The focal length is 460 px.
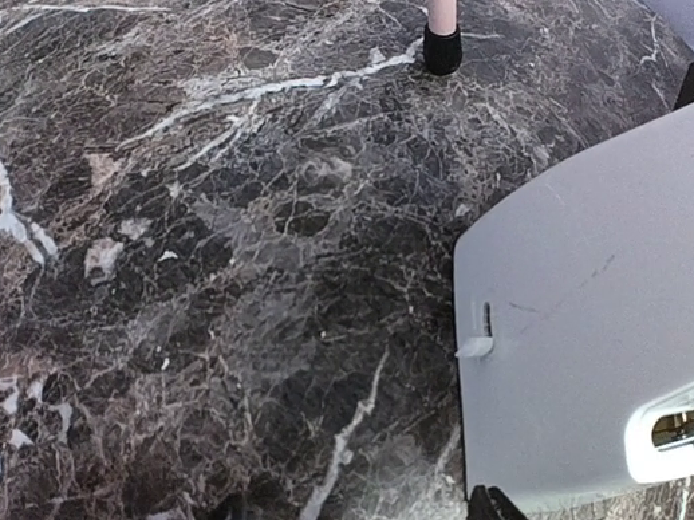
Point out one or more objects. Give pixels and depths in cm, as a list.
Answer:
- metronome (634, 308): 9.2 cm

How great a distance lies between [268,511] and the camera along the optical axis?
11.8 cm

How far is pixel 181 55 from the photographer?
17.9 centimetres

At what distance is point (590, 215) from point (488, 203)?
0.081 meters

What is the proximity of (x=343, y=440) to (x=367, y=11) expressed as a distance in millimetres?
213

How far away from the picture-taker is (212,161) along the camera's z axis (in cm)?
16.1

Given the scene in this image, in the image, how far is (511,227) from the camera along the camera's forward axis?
13.7cm

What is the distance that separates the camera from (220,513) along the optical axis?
7.9cm

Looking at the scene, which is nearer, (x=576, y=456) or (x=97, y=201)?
(x=576, y=456)

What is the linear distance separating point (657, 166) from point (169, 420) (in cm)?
14.7

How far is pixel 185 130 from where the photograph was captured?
163mm

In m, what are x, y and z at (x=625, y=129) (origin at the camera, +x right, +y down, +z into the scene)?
(0.182, -0.087, 0.255)

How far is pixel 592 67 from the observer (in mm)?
279

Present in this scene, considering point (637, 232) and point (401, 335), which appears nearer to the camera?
point (637, 232)

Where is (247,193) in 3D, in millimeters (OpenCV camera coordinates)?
(-35, -24, 160)

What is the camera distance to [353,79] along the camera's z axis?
0.199 metres

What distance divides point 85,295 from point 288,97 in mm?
113

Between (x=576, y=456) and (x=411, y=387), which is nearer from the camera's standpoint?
(x=576, y=456)
